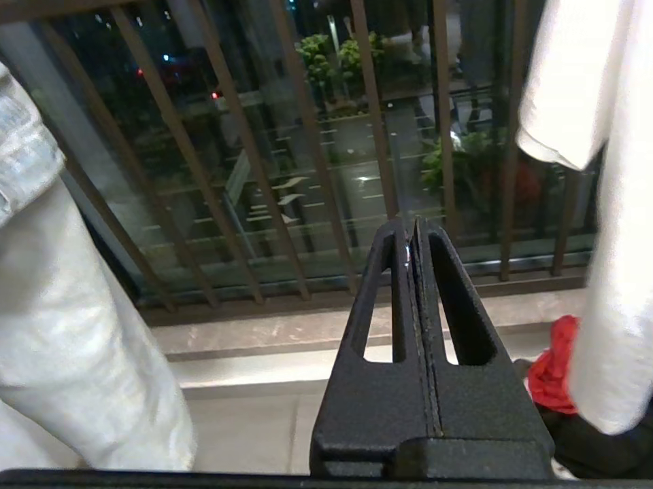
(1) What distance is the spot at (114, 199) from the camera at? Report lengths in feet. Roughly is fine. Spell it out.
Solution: Four feet
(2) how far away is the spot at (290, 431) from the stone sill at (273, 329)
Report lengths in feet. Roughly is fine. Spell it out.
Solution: One foot
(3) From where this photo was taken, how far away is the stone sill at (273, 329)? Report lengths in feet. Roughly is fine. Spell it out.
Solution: Four feet
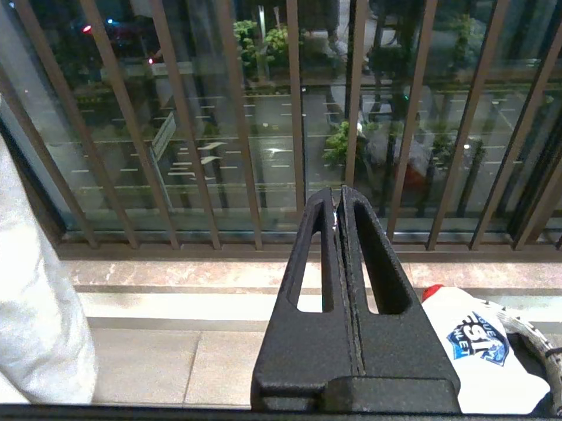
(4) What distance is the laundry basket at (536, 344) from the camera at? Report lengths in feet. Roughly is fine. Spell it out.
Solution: Three feet
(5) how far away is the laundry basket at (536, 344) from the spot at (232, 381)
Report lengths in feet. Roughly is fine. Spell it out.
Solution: Three feet
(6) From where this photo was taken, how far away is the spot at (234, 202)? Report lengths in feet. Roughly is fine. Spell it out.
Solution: Four feet
